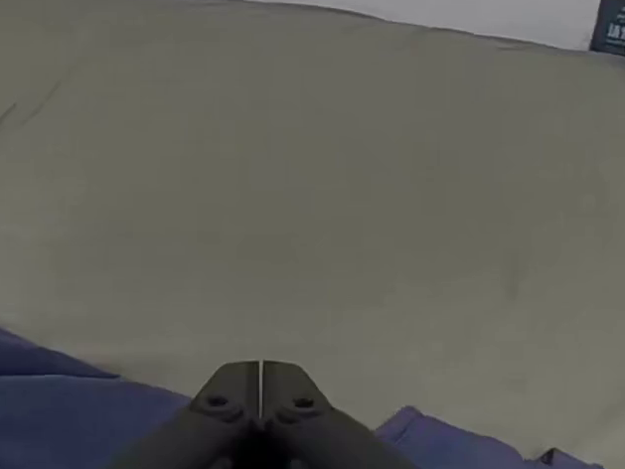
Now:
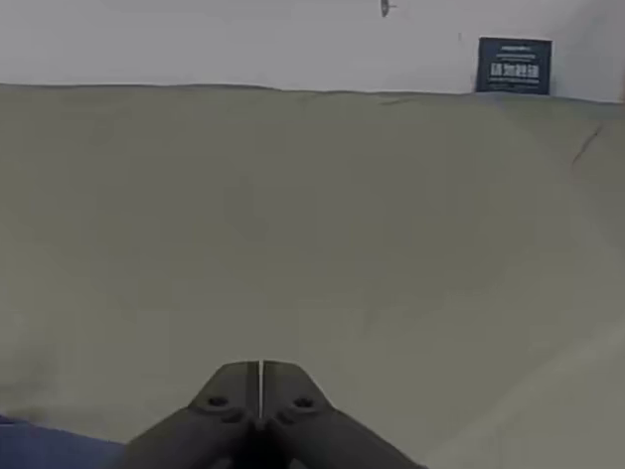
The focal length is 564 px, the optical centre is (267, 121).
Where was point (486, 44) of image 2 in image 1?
[607, 2]
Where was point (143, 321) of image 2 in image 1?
[255, 258]
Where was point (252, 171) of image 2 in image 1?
[367, 101]
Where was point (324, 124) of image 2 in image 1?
[439, 62]
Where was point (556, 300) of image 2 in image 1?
out of view
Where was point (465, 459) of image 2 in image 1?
[618, 458]
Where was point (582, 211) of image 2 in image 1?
out of view
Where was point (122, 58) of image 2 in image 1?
out of view
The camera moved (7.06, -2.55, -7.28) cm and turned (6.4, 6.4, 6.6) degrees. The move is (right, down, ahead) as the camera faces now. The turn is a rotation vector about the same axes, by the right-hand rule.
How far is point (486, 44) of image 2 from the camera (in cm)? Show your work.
In image 1: (607, 2)
Lens distortion: too large to triangulate
Depth by eye ≈ 121.3 cm
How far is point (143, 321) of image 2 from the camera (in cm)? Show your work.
In image 1: (255, 258)
Lens distortion: too large to triangulate
Depth by eye ≈ 48.0 cm
